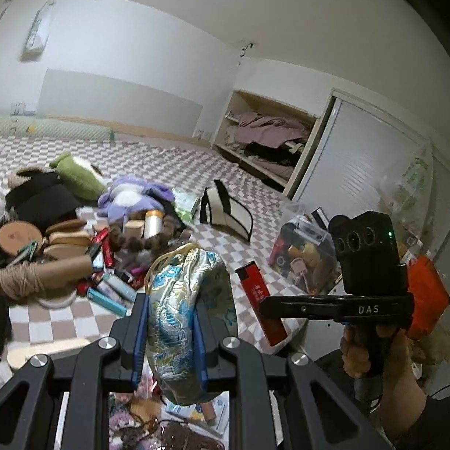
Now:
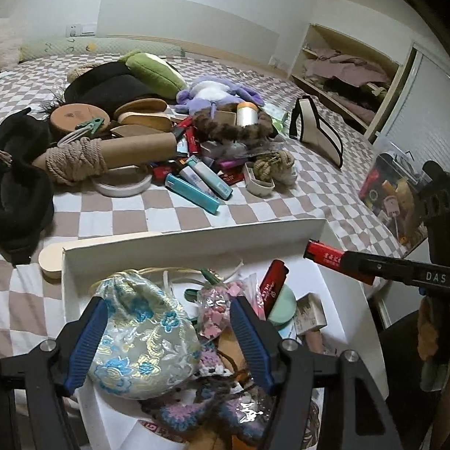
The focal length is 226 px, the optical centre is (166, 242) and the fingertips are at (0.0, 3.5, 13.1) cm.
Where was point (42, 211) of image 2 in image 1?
[3, 325]
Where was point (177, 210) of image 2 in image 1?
[96, 318]
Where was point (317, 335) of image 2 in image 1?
[208, 405]
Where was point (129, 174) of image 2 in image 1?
[60, 289]
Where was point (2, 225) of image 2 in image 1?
out of view
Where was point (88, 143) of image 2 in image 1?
[28, 269]
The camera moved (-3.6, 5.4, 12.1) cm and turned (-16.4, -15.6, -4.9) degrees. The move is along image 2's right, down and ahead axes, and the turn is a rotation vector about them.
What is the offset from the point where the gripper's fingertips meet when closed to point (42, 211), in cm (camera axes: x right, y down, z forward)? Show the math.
Same point in image 1: (3, 325)
Lens distortion: too large to triangulate
Depth ≈ 21.8 cm
Right of the camera ≈ -13.5 cm
Down from the camera ≈ -3.3 cm
From the fingertips = (right, down, depth) - fingertips = (-13.5, -3.3, 21.8) - (0.0, 3.5, 13.1) = (-13.5, -6.8, 8.7) cm
Between the fingers? no
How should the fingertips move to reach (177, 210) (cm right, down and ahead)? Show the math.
Same point in image 1: (96, 318)
Lens distortion: too large to triangulate
Depth ≈ 28.6 cm
Right of the camera = (x - centre x) · depth / focal length = (177 - 166) · 28.6 / 226 = 1.4 cm
Down from the camera = (y - centre y) · depth / focal length = (210 - 242) · 28.6 / 226 = -4.0 cm
From the fingertips = (right, down, depth) - fingertips = (1.4, -4.0, 28.6) - (0.0, 3.5, 13.1) = (1.4, -7.5, 15.5) cm
Between the fingers? no
